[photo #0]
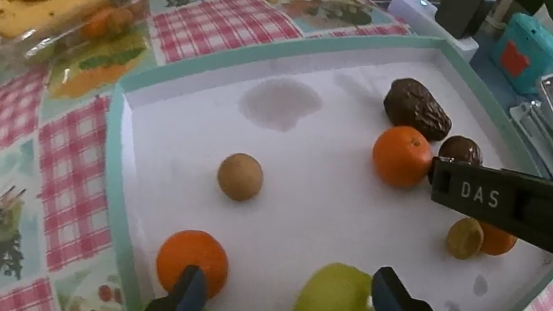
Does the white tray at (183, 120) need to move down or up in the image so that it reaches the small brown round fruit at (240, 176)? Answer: down
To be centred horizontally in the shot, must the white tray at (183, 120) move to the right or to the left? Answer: right
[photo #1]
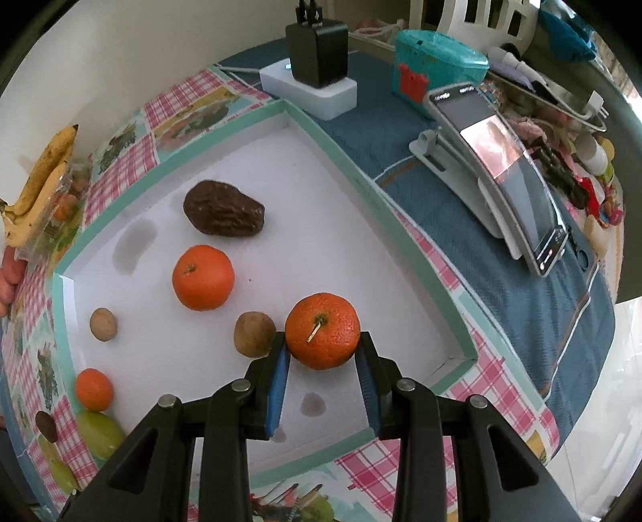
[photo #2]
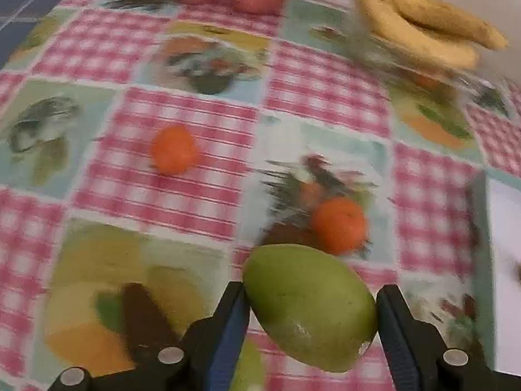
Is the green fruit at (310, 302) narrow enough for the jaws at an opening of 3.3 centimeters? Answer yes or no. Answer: no
